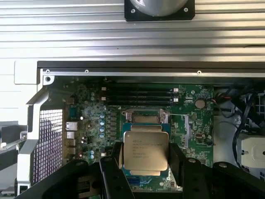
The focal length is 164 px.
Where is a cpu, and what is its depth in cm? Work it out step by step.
Position in the image: (145, 150)
Opposite edges: (146, 123), (146, 175)
Apparent size = 175 - 123 = 52 px
Physical size: about 4.3 cm
Distance from the camera = focal length * physical size / apparent size = 164 * 4.3 / 52 = 13.6 cm
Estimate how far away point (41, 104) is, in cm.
22.1
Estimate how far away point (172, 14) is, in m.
0.37
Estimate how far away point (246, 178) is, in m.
0.08
